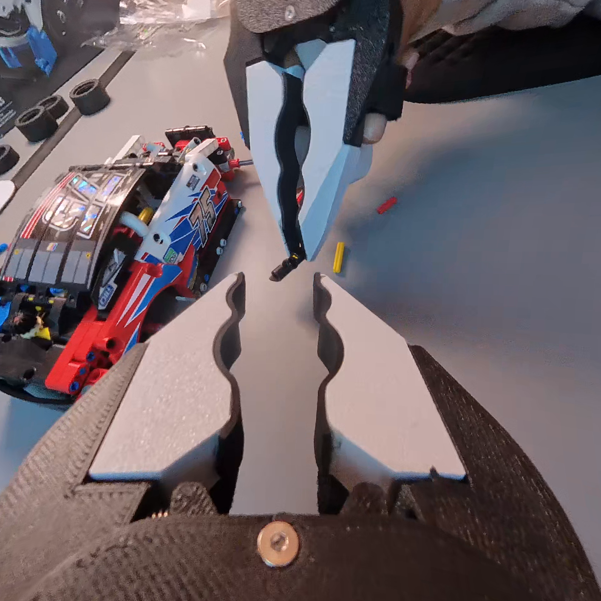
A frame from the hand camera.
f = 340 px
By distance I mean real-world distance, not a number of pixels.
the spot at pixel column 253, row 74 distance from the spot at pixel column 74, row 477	19.4 cm
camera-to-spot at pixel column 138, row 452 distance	6.4 cm
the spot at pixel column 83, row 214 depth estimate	19.2 cm
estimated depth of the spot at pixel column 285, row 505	15.6 cm
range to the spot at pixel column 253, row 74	18.1 cm
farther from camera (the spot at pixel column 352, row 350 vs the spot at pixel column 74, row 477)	the spot at pixel column 352, row 350
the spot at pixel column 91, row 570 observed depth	4.4 cm
